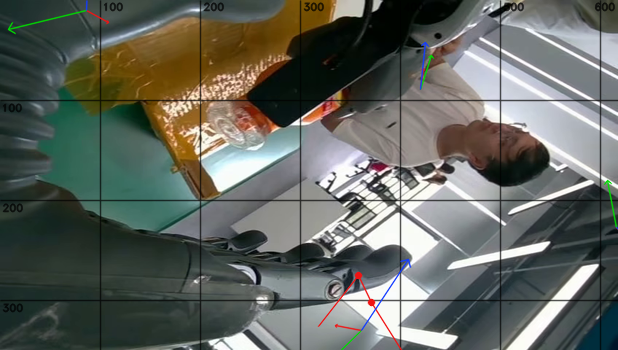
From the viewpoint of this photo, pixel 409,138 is 1025 millimetres away.
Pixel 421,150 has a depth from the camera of 1033 millimetres.
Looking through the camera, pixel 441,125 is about 1018 millimetres away.
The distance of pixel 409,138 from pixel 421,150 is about 56 millimetres.
